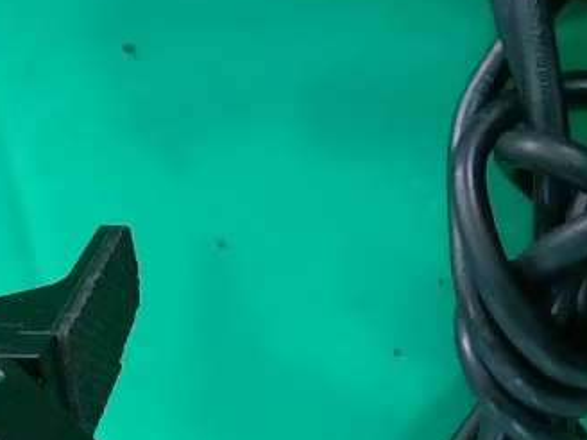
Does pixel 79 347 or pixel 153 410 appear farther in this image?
pixel 153 410

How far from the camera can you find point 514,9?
0.127 m

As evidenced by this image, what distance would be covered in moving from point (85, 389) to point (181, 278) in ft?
0.221

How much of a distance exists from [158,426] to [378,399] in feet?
0.218

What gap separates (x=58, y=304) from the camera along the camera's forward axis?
0.132 meters

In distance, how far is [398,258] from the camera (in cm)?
17.4

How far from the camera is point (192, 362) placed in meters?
0.206

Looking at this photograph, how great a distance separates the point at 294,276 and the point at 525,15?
0.085 meters

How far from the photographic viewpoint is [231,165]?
0.589 feet

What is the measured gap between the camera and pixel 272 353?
196 mm

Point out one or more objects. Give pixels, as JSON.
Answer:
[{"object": "power cord", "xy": [553, 240]}]

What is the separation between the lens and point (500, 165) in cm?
14.4

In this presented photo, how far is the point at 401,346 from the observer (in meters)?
0.182

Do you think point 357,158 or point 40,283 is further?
point 40,283

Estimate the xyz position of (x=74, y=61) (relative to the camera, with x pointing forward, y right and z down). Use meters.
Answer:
(0.183, -0.051, -0.037)

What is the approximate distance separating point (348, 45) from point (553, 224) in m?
0.056

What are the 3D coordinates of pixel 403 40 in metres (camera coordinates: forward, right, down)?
(0.155, 0.022, -0.036)
